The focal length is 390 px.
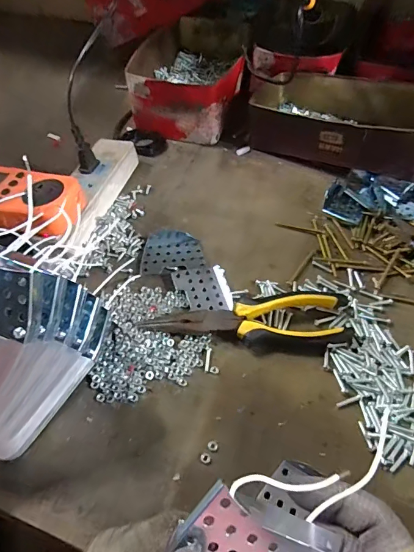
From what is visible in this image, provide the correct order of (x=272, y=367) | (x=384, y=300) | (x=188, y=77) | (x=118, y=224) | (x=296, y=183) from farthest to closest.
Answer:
(x=188, y=77), (x=296, y=183), (x=118, y=224), (x=384, y=300), (x=272, y=367)

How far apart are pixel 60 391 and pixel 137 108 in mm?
395

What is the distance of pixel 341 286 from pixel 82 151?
0.323 metres

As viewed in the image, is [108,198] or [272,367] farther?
[108,198]

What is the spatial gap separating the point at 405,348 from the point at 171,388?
21.3 cm

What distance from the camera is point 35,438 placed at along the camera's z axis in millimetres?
309

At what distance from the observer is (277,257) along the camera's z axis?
1.399 ft

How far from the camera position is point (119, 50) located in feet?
2.139

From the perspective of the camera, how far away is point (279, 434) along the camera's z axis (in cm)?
31.4

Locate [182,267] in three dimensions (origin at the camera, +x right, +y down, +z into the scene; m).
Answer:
(-0.026, -0.009, 0.415)

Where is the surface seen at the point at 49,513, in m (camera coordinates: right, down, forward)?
(-0.113, 0.171, 0.282)

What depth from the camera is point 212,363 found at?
35.0 centimetres

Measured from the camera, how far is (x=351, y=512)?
20.1cm

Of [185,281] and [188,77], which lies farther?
[188,77]

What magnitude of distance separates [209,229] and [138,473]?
10.38 inches

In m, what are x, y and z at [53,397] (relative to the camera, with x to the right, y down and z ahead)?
(-0.123, 0.097, 0.312)

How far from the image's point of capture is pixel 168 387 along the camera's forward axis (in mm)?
337

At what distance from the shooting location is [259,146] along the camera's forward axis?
553 mm

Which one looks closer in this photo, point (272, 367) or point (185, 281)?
point (272, 367)

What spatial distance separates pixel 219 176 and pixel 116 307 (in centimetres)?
23.2

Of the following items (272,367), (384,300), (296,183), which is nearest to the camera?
(272,367)

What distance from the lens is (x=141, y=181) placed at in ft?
1.652

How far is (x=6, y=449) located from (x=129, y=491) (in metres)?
0.097
